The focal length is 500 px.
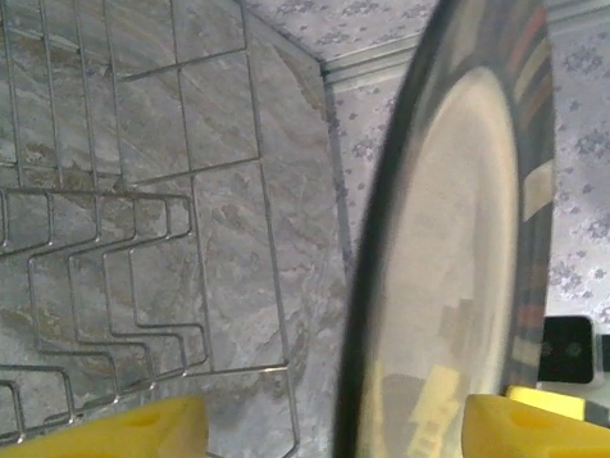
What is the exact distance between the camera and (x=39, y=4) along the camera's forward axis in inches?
13.46

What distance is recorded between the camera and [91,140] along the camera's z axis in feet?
1.195

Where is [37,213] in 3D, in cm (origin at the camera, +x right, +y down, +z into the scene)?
(-16.7, -1.0, 32.1)

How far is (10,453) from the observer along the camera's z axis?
0.229ft

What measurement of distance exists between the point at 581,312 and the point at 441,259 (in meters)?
0.621

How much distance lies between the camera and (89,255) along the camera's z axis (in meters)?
0.351

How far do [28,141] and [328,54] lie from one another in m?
0.553

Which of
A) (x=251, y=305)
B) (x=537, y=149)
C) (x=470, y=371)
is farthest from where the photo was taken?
(x=251, y=305)

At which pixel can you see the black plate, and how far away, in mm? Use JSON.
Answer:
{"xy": [463, 258], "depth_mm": 172}

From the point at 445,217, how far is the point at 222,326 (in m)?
0.353

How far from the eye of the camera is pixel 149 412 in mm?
84

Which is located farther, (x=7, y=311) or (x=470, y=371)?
(x=7, y=311)

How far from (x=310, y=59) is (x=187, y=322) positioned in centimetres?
47.8

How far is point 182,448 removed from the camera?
80 mm

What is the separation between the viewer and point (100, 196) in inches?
14.41

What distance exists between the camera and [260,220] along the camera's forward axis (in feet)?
1.816

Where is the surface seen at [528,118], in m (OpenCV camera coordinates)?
(0.091, -0.045, 0.201)

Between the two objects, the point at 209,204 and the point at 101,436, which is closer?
the point at 101,436
